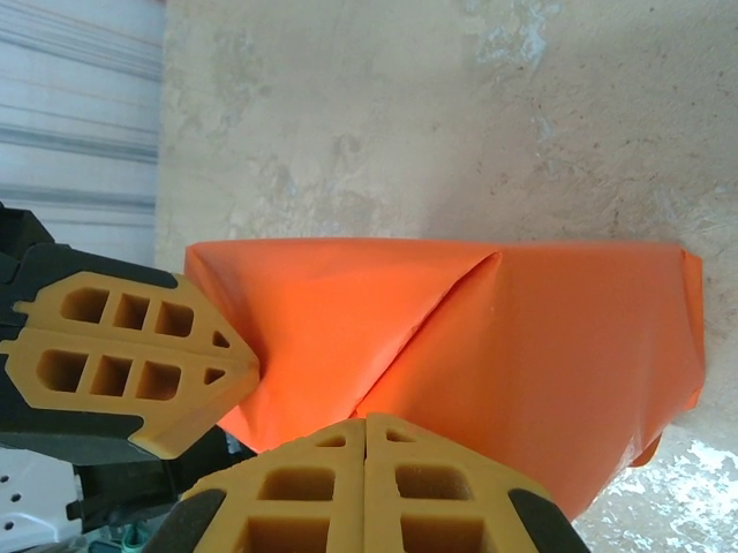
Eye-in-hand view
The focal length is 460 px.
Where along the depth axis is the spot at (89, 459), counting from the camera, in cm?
It's about 12.8 centimetres away.
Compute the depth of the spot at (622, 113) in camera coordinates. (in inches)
Depth: 8.0 inches.
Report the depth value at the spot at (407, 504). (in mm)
Roughly 60 millimetres.
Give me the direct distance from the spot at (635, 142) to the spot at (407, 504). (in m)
The distance is about 0.200 metres.
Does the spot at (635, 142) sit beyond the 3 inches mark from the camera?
Yes
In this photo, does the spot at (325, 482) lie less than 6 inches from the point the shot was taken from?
Yes
